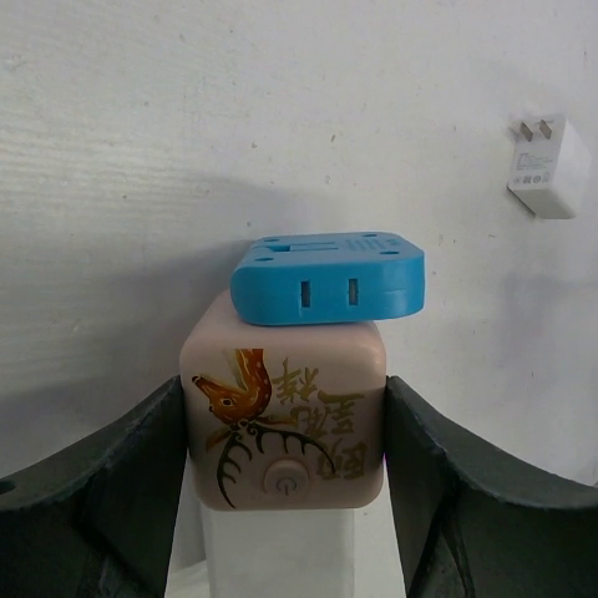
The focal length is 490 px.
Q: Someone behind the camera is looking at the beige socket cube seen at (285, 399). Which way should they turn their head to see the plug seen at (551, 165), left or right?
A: right
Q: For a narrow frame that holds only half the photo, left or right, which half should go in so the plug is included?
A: right
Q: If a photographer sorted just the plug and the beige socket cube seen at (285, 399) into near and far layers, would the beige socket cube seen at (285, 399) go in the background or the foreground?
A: the foreground
